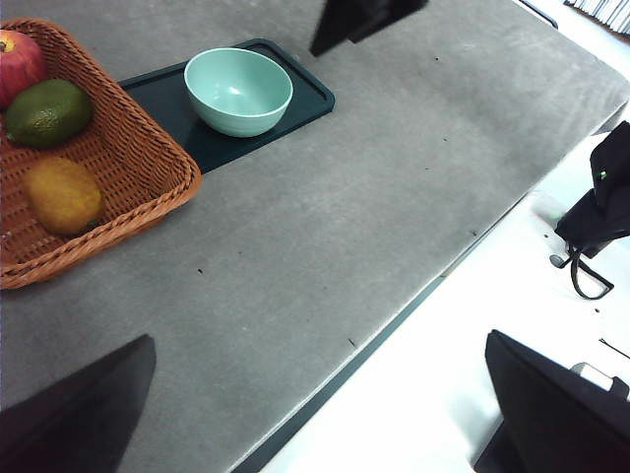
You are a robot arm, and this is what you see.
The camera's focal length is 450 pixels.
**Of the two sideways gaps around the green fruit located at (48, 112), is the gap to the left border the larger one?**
no

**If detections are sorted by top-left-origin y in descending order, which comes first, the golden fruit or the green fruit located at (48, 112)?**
the golden fruit

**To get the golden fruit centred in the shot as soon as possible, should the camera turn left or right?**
left

